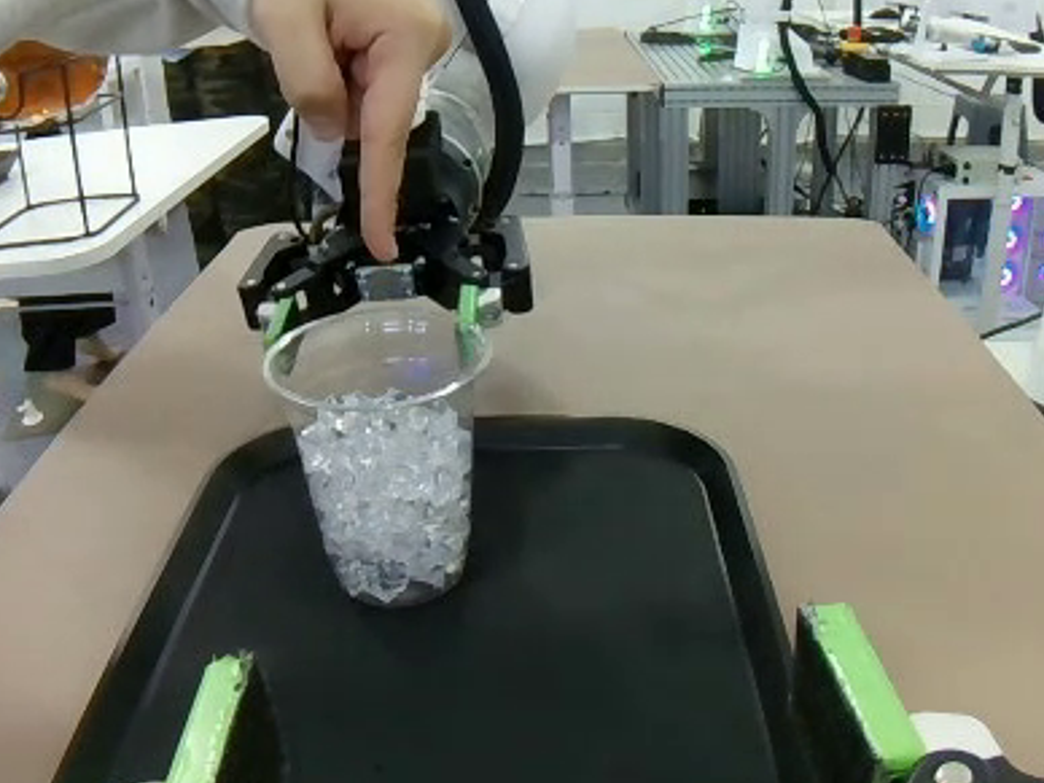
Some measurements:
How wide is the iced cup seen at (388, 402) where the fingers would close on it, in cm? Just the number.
7.1
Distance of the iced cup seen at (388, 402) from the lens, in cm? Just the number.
36.2
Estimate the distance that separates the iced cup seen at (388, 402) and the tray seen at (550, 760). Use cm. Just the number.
14.5
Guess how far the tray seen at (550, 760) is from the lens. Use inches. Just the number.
13.0
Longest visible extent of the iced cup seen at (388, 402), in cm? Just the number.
12.7
